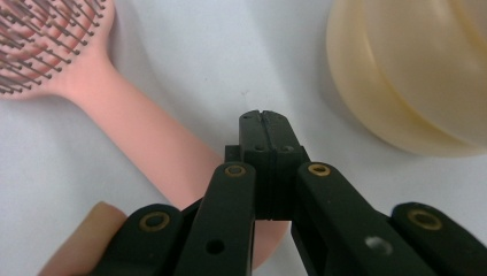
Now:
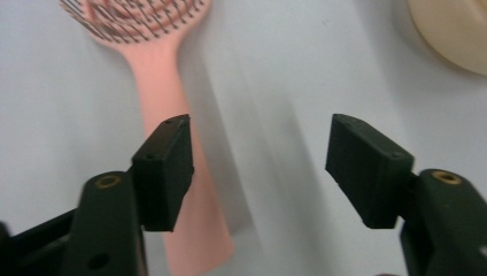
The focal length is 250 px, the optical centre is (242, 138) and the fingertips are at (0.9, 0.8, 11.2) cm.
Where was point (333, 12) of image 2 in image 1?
[253, 80]
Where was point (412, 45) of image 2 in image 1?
[340, 115]
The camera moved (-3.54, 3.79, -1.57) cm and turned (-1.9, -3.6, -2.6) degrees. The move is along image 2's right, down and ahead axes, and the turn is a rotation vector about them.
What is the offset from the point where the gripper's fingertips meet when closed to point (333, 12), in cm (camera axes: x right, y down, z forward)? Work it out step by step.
Same point in image 1: (253, 80)
Lens distortion: small
Without the rotation = (253, 80) rotated by (1.9, 3.6, 2.6) degrees = (272, 72)
Disparity in x = 272 − 333 = -61 px
Pixels from centre = 272 − 242 = 30 px
Depth = (focal length × move right − pixels from centre × move ahead) / disparity = (250 × (-3.54) − 30 × (-1.57)) / (-61) = (-885 − (-47.1)) / (-61) = -837.9 / (-61) = 13.7 cm
Right of the camera = (x − centre x) × depth / focal length = (333 − 242) × 13.7 / 250 = 5.0 cm
Down from the camera = (y − centre y) × depth / focal length = (12 − 138) × 13.7 / 250 = -6.9 cm
Offset = (right, down, depth) − fingertips = (5.0, -6.9, 13.7) − (0.9, 0.8, 11.2) = (4.1, -7.7, 2.5) cm
Between the fingers? no
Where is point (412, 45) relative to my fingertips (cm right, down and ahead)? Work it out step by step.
Same point in image 1: (340, 115)
Lens distortion: small
Without the rotation = (340, 115) rotated by (1.9, 3.6, 2.6) degrees = (360, 111)
Disparity in y = 111 − 45 = 66 px
Pixels from centre = 111 − 138 = -27 px
Depth = (focal length × move down − pixels from centre × move ahead) / disparity = (250 × 3.79 − (-27) × (-1.57)) / 66 = (947.5 − 42.39) / 66 = 905.11 / 66 = 13.7 cm
Right of the camera = (x − centre x) × depth / focal length = (412 − 242) × 13.7 / 250 = 9.3 cm
Down from the camera = (y − centre y) × depth / focal length = (45 − 138) × 13.7 / 250 = -5.1 cm
Offset = (right, down, depth) − fingertips = (9.3, -5.1, 13.7) − (0.9, 0.8, 11.2) = (8.4, -5.9, 2.5) cm
Between the fingers? no
